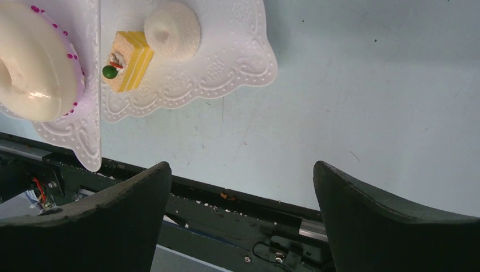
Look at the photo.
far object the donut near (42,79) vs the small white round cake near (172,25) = small white round cake
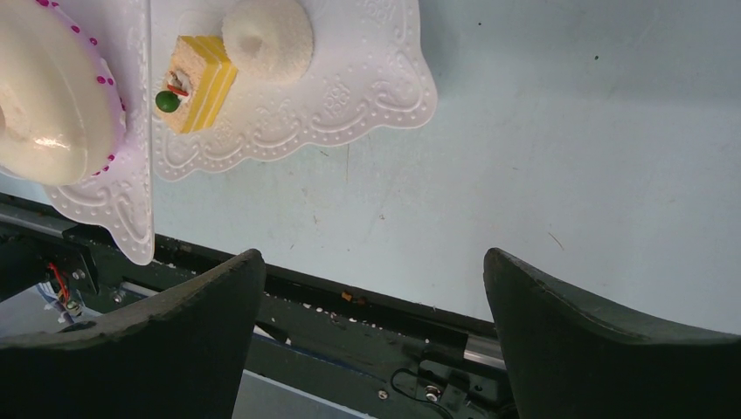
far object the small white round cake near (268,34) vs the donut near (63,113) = small white round cake
